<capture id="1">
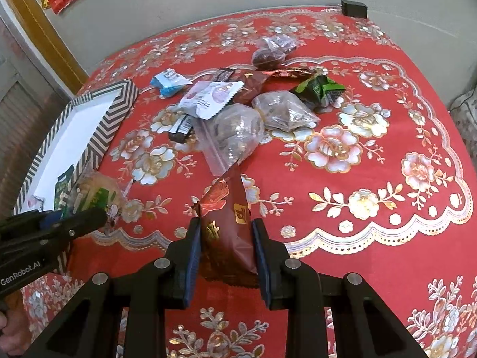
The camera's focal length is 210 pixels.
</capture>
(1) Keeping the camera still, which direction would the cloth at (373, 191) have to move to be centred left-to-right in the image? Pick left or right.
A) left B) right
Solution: A
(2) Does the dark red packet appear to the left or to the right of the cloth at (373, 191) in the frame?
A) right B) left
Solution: B
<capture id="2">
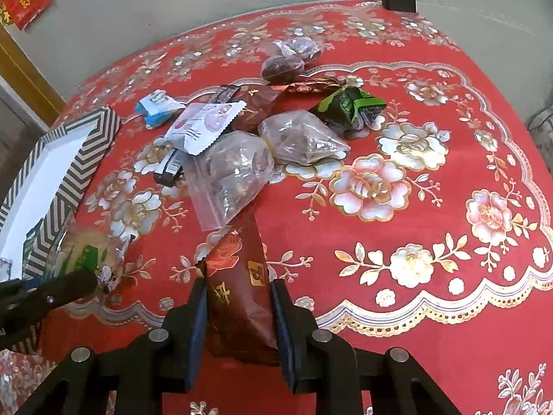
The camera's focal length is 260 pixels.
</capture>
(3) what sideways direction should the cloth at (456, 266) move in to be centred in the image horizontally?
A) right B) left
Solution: B
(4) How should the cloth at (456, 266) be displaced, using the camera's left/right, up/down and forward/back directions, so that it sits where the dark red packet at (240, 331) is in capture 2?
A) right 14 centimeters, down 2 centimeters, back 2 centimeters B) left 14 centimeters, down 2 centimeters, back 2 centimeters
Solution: B
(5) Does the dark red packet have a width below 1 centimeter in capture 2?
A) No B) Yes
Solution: A
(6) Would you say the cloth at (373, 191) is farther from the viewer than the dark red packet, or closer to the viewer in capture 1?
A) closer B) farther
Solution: B
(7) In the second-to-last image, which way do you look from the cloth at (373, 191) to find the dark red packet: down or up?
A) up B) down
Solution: B
